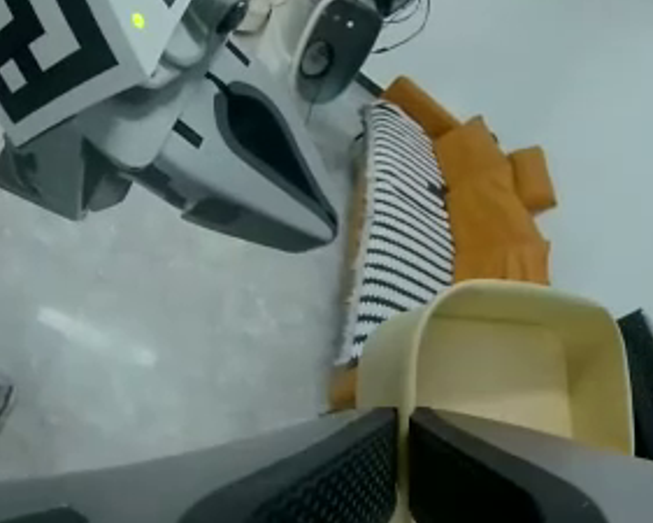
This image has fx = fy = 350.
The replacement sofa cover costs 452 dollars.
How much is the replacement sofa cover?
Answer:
The replacement sofa cover costs 452 dollars.
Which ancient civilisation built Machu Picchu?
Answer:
The Inca
Of the two, point [254, 33] and point [572, 87], which is closest to the camera?
Answer:
point [572, 87]
In this picture, how far from the camera is the cream plastic container at [517, 366]? Round it.
Answer:
16 cm
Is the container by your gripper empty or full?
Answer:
It looks empty
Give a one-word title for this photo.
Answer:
Gripping
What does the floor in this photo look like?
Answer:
Smooth, shiny and grey
